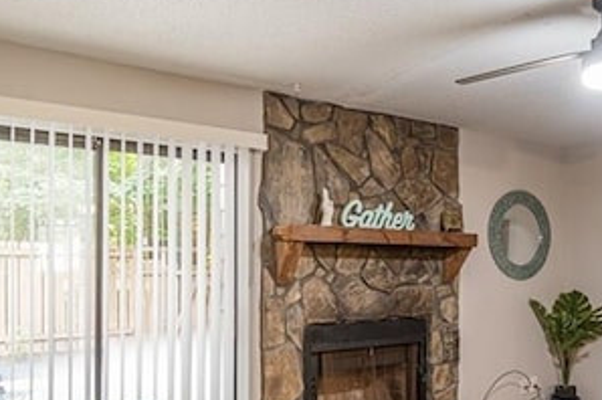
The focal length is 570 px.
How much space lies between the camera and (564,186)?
4.87 metres

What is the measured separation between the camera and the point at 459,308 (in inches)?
166

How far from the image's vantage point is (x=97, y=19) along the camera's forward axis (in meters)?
2.79

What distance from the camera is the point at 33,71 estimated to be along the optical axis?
3165 millimetres

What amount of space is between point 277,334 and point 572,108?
8.09 ft

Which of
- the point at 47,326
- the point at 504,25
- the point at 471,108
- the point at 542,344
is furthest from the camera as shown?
the point at 542,344

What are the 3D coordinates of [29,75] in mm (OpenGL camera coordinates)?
(-1290, 579, -3153)

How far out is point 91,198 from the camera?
3171mm

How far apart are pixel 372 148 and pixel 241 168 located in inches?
39.7

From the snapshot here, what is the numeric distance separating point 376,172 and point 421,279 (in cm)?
86

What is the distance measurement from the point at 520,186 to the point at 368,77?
6.75ft

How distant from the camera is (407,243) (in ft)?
12.6

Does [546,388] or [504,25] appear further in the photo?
[546,388]

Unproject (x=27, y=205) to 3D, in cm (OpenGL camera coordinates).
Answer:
(-129, -5, -304)

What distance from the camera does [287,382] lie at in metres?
3.52

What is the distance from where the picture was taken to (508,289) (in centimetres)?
447

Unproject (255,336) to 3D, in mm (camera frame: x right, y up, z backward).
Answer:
(-260, -845, -3481)

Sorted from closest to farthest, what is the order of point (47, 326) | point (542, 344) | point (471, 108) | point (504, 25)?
point (504, 25), point (47, 326), point (471, 108), point (542, 344)

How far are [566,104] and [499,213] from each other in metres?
1.18

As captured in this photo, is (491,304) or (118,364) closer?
(118,364)

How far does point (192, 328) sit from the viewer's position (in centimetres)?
332

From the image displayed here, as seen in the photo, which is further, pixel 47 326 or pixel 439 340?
pixel 439 340

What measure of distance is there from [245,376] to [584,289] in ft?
10.0
